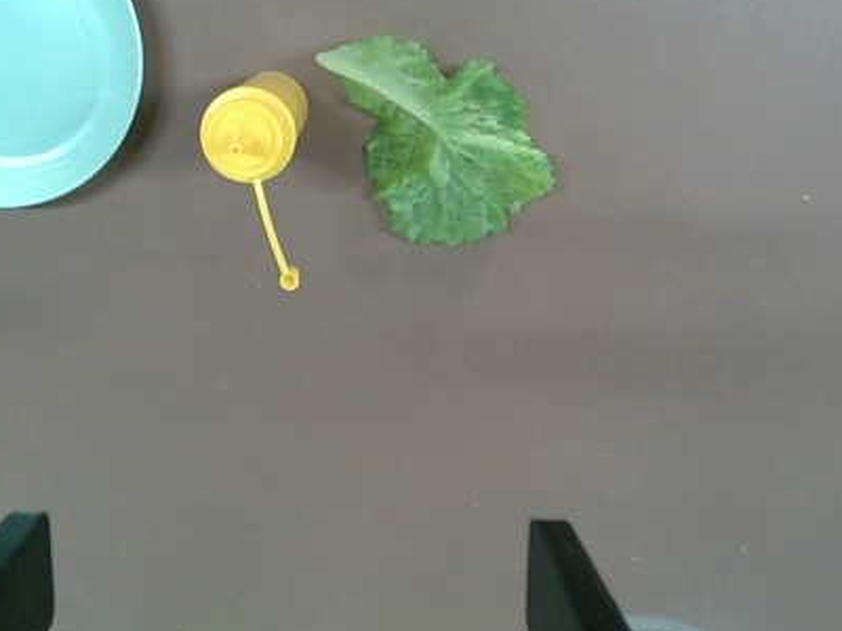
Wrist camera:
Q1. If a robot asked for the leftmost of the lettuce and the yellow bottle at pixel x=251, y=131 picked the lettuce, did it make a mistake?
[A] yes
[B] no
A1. A

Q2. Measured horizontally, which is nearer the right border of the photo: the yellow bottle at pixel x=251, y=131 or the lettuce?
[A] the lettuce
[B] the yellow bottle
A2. A

